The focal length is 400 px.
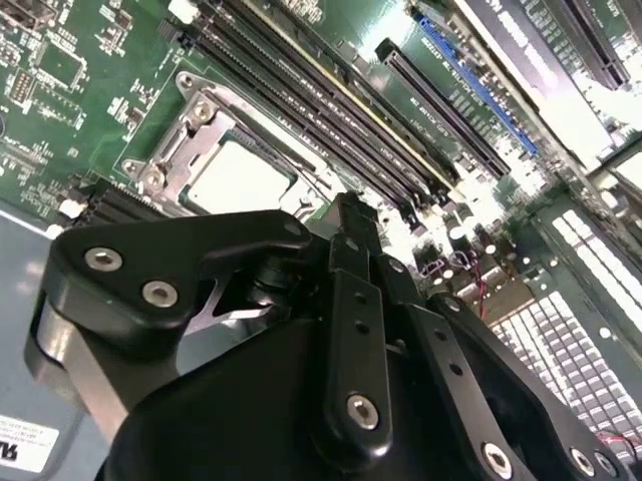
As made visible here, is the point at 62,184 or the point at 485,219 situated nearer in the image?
the point at 62,184

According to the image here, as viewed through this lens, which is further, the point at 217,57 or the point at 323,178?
the point at 323,178

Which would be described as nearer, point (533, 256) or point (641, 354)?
point (641, 354)

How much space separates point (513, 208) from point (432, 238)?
0.158 ft

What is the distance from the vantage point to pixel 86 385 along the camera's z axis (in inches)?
2.78

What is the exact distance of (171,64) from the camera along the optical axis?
0.17m

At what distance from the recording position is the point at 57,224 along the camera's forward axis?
205mm

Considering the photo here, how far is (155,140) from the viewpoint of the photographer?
0.19 metres

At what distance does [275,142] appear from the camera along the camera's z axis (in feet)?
0.64

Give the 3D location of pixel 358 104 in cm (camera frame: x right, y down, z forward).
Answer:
(1.8, -6.2, 18.5)

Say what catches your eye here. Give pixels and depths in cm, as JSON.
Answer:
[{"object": "cpu", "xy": [242, 175], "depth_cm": 19.9}]

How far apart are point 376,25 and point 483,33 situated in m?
0.07

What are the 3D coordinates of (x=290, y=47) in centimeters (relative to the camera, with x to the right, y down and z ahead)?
(-1.2, -8.1, 16.7)

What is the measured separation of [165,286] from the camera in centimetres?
7.5

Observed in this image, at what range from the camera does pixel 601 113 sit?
194 mm

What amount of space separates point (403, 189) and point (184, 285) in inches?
6.21

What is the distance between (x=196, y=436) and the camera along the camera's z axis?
0.06 metres

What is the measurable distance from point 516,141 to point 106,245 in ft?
0.64
